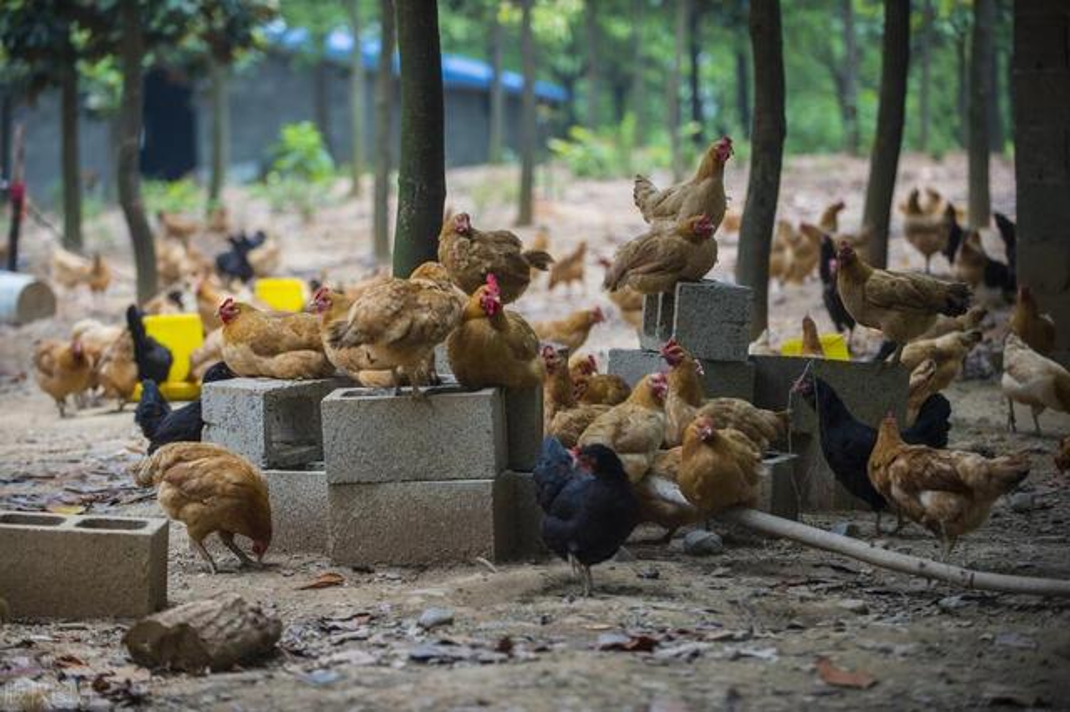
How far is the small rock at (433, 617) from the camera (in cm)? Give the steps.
Opposite edges: (416, 623), (453, 613)
True size ≈ 17.0 cm
Size in the image = sqrt((453 - 416)^2 + (623 - 613)^2) = 38 px
Focal length ≈ 1560 px
Depth = focal length * true size / size in the image = 1560 * 17.0 / 38 = 697.9 cm
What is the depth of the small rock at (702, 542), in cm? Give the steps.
Opposite edges: (682, 542), (723, 542)
True size ≈ 22.1 cm
Size in the image = 723 - 682 = 41 px
Depth = focal length * true size / size in the image = 1560 * 22.1 / 41 = 840.9 cm
